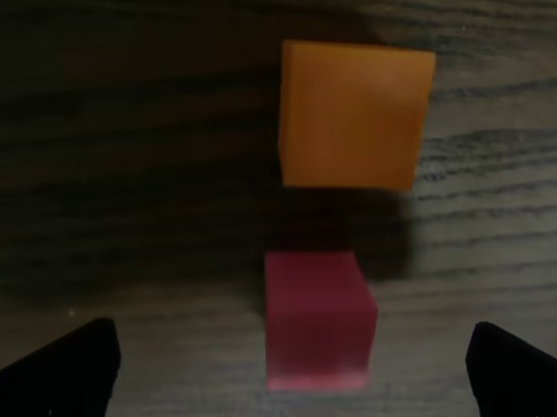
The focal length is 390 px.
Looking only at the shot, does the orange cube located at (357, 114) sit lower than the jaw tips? no
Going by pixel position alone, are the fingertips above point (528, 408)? yes
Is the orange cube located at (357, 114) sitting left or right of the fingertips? right
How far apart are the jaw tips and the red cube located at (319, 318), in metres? 0.015 metres
